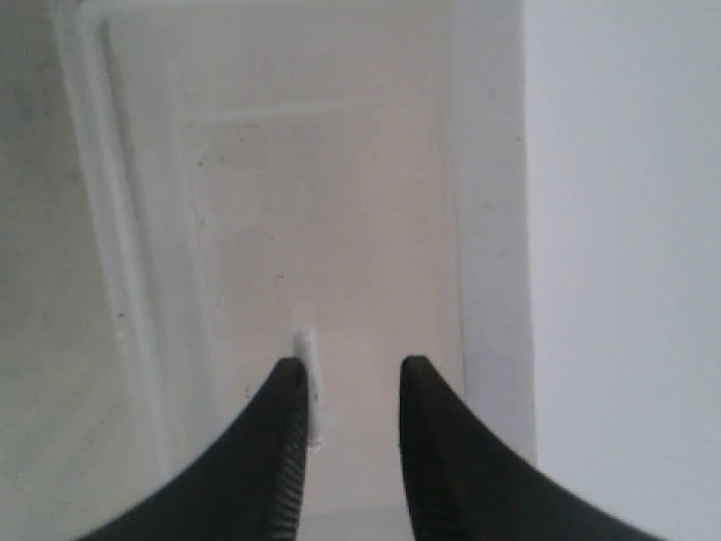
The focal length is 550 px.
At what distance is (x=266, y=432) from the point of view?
86 millimetres

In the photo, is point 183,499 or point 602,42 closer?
point 183,499

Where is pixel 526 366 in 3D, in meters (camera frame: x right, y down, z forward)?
(0.056, 0.040, 0.186)

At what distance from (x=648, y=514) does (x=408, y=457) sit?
0.477ft

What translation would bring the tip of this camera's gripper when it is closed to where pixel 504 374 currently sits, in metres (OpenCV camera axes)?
(0.049, 0.011, 0.065)

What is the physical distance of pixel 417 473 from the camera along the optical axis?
0.320ft

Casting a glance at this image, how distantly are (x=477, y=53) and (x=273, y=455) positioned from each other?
0.419ft

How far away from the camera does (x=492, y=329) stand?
0.596ft

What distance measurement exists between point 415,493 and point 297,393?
0.028m

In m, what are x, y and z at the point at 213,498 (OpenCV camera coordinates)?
(-0.018, 0.031, 0.068)

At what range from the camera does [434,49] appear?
161 mm

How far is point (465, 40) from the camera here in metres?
0.161

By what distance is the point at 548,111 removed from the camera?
0.552 ft

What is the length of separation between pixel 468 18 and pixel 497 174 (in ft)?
0.151

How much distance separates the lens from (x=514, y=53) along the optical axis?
163 millimetres

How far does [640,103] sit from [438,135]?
0.200 feet

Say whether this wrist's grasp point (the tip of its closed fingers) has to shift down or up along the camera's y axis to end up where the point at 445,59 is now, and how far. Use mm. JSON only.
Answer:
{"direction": "up", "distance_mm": 86}

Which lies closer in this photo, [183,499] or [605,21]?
[183,499]

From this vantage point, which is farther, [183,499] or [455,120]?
[455,120]

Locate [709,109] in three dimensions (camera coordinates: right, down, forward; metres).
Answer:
(0.106, -0.041, 0.170)

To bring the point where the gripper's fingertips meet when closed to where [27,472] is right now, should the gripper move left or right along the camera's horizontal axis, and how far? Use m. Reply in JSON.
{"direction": "left", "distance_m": 0.090}

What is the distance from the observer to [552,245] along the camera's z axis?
0.177 meters

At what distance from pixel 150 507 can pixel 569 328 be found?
15.1 cm

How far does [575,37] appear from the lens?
16.3 centimetres

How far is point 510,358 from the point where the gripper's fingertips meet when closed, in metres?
0.082
